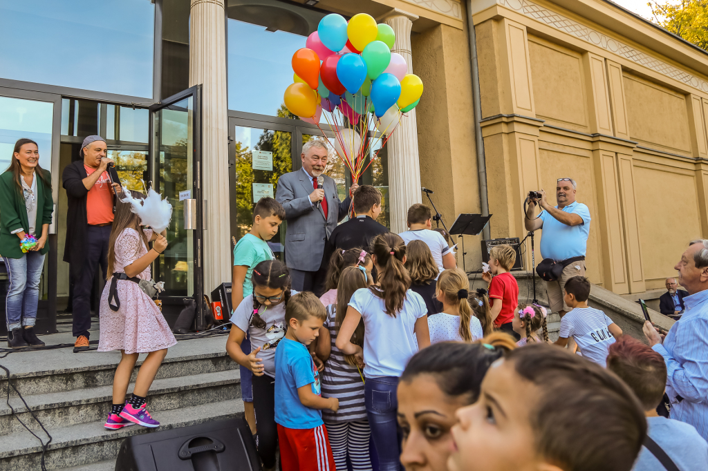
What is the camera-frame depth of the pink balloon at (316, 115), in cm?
578.9
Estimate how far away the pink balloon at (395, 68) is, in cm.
570.7
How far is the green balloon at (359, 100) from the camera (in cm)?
558.2
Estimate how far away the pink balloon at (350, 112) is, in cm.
575.4
